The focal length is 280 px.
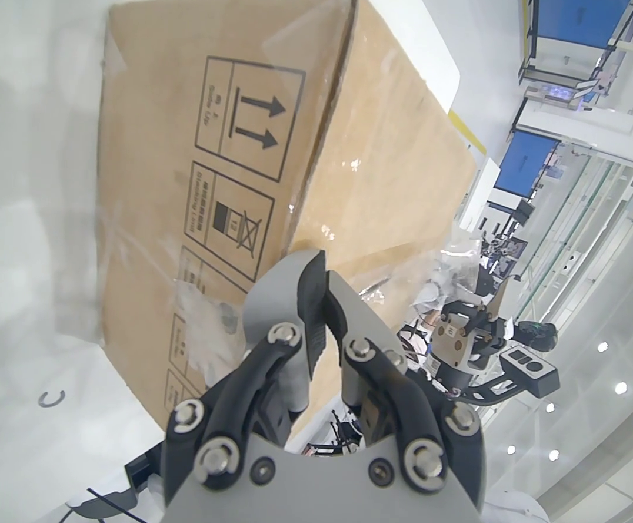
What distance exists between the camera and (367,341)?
8.6cm

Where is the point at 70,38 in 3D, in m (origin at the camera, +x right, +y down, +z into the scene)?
(-0.129, -0.117, 0.140)

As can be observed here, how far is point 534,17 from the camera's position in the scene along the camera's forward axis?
3103mm

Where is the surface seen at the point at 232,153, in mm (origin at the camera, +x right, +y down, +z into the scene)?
(-33, -42, 112)

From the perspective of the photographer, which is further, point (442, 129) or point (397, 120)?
point (442, 129)

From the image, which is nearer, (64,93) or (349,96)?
(349,96)

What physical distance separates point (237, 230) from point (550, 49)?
5561 mm

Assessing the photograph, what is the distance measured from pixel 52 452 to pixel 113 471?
99mm

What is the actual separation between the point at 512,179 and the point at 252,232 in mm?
6944

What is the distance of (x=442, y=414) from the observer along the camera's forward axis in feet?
0.223

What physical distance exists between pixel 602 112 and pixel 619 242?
2.281 m

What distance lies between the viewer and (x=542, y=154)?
5206 mm

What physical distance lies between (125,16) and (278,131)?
0.412 ft

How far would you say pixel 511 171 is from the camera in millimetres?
5557

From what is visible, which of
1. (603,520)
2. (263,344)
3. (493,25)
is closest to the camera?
(263,344)

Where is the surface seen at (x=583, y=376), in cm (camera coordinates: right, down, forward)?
(499.3, 215.1, 479.6)

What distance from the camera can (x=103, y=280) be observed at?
201 mm

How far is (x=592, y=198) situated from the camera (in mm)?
4954

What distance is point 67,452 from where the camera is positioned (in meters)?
0.242

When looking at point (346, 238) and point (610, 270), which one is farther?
point (610, 270)

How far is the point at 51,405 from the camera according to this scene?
214 mm

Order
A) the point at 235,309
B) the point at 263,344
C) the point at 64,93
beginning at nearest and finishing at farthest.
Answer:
the point at 263,344, the point at 235,309, the point at 64,93

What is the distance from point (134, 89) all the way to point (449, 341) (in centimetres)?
36.8
